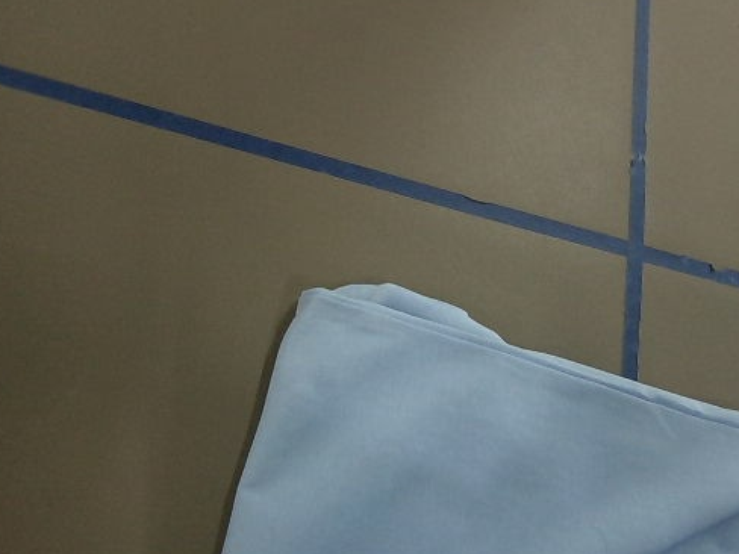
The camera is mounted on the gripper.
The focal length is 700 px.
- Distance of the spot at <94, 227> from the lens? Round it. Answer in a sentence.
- The distance from the camera to the spot at <94, 227> is 33 centimetres.
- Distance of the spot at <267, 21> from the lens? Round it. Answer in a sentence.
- The distance from the camera to the spot at <267, 21> is 39 centimetres.
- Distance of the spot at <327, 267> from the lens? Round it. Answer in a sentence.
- The distance from the camera to the spot at <327, 267> is 35 centimetres.
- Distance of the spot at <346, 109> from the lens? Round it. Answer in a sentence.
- The distance from the camera to the spot at <346, 109> is 38 centimetres.
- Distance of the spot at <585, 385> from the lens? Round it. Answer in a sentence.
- The distance from the camera to the spot at <585, 385> is 35 centimetres.
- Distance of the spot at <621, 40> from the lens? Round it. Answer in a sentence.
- The distance from the camera to the spot at <621, 40> is 44 centimetres.
